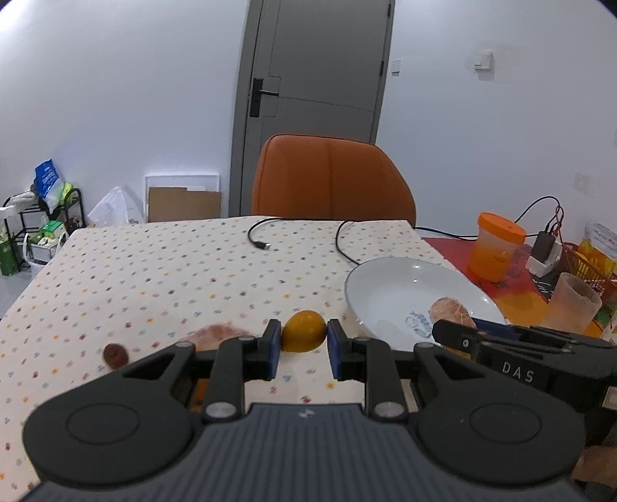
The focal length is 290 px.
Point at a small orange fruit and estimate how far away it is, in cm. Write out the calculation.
Location: (305, 328)
Edge pixels: (303, 310), (303, 351)
Apparent span = 351 − 310 = 41 px
Actual span ≈ 2.1 cm
Distance = focal length × actual span ÷ apparent span = 290 × 2.1 ÷ 41 = 14.9 cm
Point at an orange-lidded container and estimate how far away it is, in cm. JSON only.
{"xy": [500, 236], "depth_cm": 40.2}
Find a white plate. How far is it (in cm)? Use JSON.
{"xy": [390, 295], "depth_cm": 35.2}
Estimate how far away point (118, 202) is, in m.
1.284
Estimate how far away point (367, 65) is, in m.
1.424
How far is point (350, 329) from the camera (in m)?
0.294
